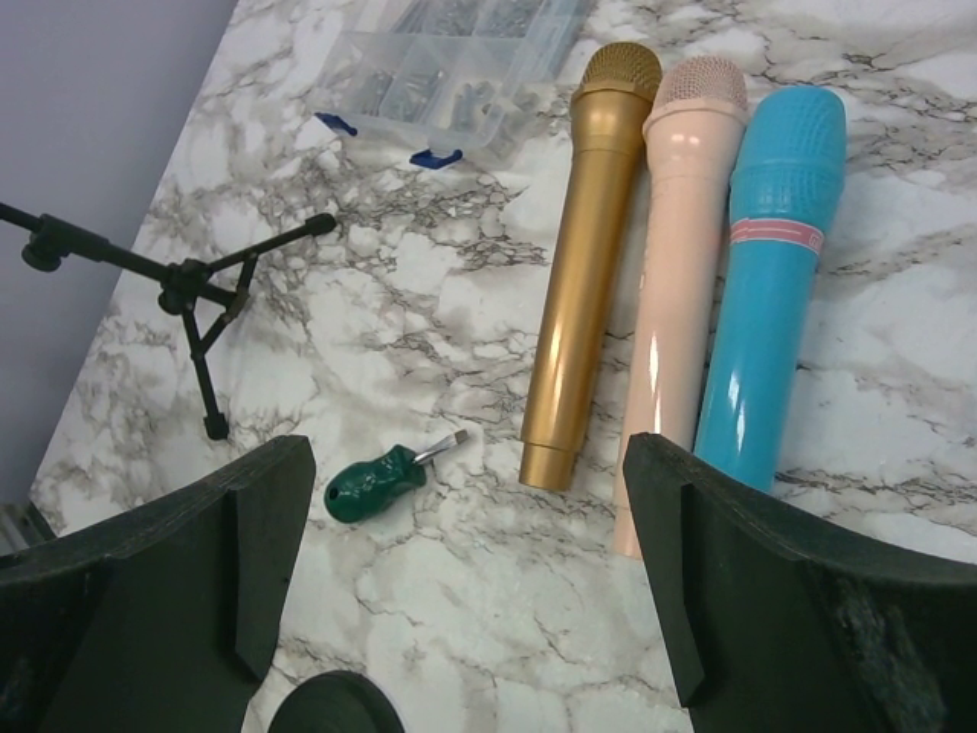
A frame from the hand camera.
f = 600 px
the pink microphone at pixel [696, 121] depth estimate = 0.268 meters.
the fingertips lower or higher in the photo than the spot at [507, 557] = Higher.
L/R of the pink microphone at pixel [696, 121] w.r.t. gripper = Right.
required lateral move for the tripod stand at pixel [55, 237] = Left.
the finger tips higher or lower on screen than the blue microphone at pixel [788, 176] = Lower.
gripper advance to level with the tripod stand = 0.233 meters.
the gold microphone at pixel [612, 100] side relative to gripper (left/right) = Right.
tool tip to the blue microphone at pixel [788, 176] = 0.185 meters.
